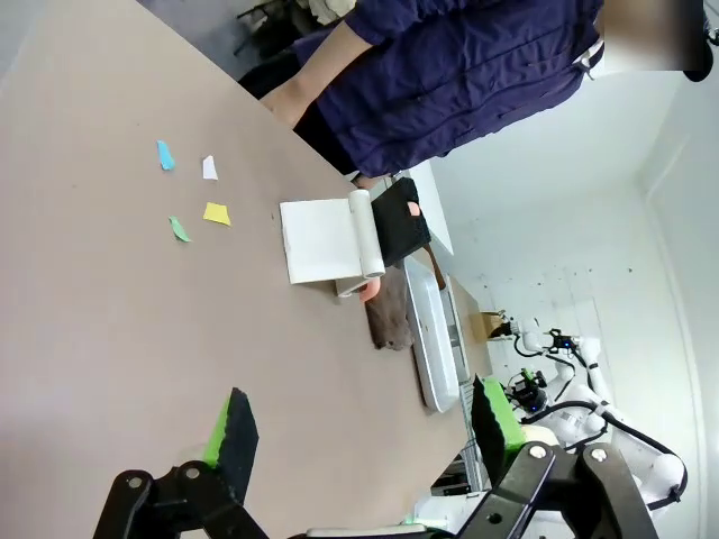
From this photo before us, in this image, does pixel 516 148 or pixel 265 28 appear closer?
pixel 265 28

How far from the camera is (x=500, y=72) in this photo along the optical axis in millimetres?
658

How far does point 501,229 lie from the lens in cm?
406.2

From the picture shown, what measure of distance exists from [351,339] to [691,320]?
3708mm

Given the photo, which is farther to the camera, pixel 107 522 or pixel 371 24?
pixel 371 24

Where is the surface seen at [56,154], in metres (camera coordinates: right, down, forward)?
(-0.207, -0.091, 0.203)

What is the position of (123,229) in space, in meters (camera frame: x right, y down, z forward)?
(-0.175, -0.044, 0.253)

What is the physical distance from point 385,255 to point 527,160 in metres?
3.21

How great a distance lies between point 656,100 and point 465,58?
104.62 inches

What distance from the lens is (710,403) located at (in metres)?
2.54

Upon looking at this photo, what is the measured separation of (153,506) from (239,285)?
0.30 m

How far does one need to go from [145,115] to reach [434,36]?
56.6cm

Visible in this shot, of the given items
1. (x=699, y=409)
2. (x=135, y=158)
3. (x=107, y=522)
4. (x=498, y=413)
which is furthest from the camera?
(x=699, y=409)

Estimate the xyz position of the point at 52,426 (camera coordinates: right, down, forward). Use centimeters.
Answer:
(-17.5, 7.5, 16.7)

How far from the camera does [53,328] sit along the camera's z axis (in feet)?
0.61

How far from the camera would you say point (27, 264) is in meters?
0.18

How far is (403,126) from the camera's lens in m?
0.77

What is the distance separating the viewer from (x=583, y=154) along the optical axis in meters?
3.02

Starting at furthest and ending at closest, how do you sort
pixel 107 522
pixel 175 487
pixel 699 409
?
1. pixel 699 409
2. pixel 175 487
3. pixel 107 522

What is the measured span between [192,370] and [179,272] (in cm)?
7.8

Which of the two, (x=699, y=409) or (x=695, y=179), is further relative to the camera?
(x=699, y=409)

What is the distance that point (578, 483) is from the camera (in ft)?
0.28

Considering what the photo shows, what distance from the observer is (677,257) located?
9.438ft
